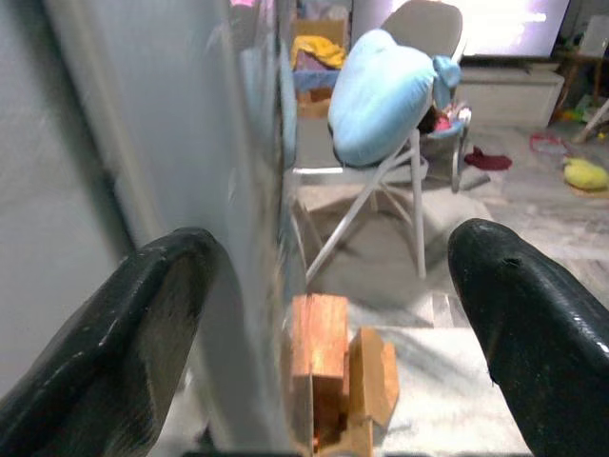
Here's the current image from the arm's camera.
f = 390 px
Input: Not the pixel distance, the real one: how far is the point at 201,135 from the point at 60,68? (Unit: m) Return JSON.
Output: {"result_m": 0.032}
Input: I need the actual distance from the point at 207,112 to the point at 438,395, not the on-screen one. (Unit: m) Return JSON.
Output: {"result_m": 0.943}
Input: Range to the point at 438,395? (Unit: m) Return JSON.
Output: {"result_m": 0.876}
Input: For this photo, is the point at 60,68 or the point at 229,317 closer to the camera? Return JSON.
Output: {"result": "point at 60,68"}
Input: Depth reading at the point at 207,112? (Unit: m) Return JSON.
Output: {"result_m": 0.085}
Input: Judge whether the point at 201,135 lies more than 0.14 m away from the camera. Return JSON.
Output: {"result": false}
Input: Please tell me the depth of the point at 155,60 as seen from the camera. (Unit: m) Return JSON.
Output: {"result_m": 0.080}
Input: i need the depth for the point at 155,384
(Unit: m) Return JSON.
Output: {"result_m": 0.070}
